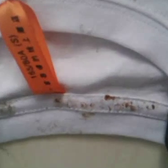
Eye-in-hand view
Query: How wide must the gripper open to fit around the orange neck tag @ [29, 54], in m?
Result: 0.014m.
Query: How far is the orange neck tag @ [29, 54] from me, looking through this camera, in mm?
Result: 93mm.
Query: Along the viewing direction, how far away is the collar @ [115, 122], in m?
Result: 0.120m.
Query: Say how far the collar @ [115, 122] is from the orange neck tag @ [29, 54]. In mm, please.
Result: 60mm.
